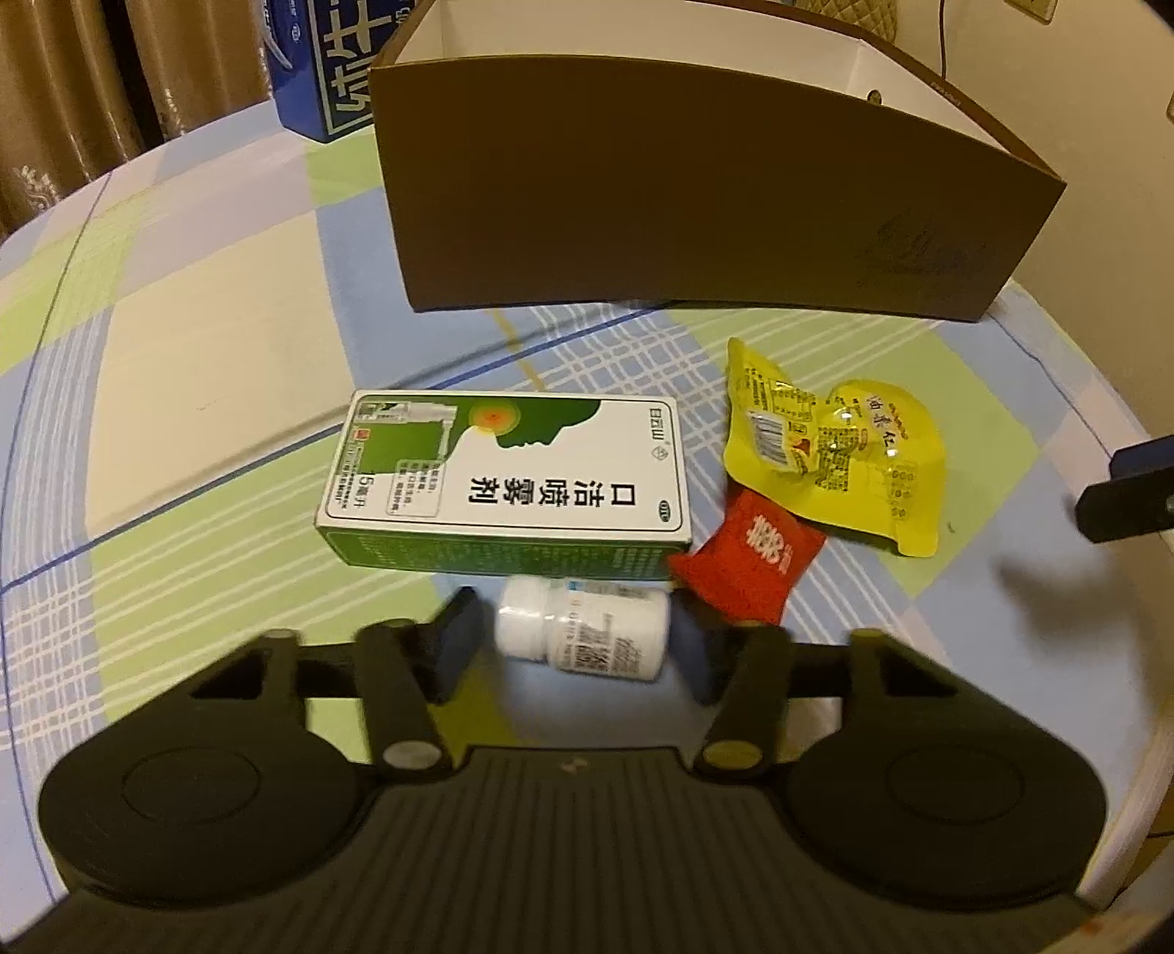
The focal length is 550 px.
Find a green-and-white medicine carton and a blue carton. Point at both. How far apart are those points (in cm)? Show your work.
Green-and-white medicine carton: pixel (458, 481), depth ≈ 16.3 cm
Blue carton: pixel (320, 44), depth ≈ 26.8 cm
Difference in the image plane ≈ 33.4 cm
Depth difference = 26.8 − 16.3 = 10.5 cm
Straight-line distance = √(difference in the image plane² + depth difference²) = √(33.4² + 10.5²) = 35.0 cm
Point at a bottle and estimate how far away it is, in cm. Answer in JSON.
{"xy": [593, 627], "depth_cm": 14.2}
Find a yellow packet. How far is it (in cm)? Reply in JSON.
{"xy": [858, 459], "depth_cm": 18.8}
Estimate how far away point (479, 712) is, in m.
0.154
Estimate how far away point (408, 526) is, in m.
0.154
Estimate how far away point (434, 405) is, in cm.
18.0
